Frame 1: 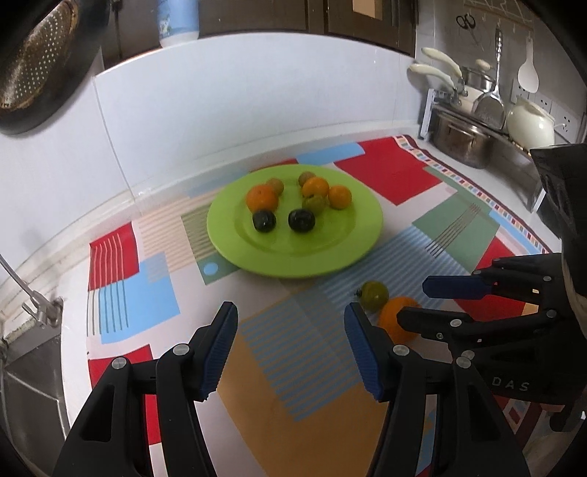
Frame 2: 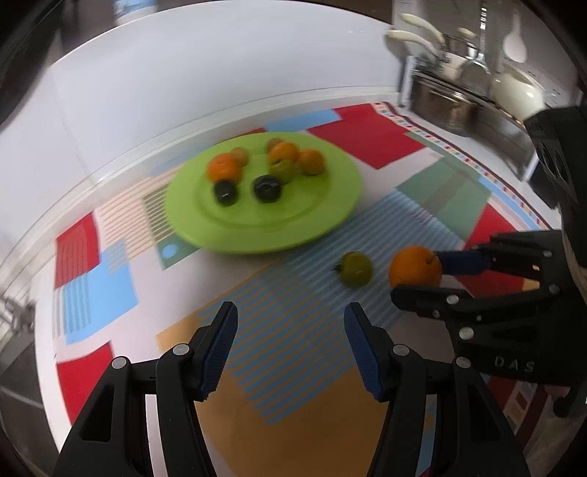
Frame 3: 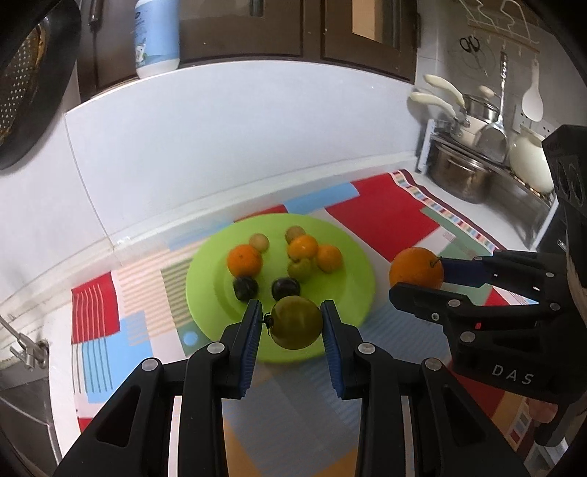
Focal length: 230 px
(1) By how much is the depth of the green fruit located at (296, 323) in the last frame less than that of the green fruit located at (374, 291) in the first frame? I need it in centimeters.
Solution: 8.4
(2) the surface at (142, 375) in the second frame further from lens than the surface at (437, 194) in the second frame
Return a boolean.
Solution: False
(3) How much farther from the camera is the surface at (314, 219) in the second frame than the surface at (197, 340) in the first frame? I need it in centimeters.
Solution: 11.4
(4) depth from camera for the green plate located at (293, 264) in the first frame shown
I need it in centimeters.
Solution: 22.1
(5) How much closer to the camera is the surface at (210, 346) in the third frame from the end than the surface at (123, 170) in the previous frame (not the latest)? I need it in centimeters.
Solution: 15.4
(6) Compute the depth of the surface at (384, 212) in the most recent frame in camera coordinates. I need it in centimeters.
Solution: 38.0
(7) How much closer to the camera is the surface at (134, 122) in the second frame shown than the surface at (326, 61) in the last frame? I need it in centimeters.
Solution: 10.5
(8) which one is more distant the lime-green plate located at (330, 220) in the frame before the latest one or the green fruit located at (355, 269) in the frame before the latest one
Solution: lime-green plate
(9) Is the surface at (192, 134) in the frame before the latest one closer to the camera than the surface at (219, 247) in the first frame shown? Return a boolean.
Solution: False
